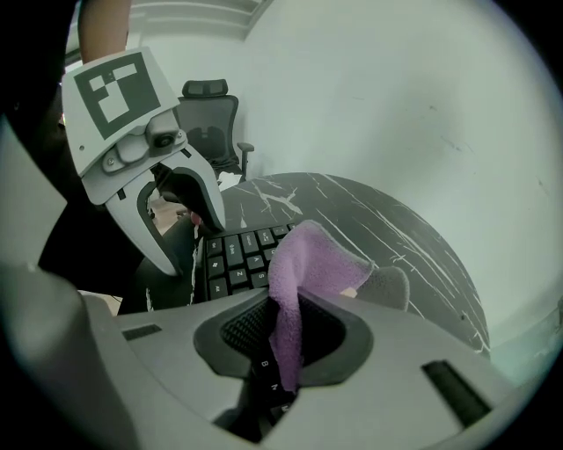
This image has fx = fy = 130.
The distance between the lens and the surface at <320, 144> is 58cm.
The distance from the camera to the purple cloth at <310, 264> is 12cm.
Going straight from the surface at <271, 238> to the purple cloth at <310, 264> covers 5cm.
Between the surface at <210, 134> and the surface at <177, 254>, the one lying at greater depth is the surface at <210, 134>.
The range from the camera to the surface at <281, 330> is 9cm.
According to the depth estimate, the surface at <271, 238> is 15cm from the camera.
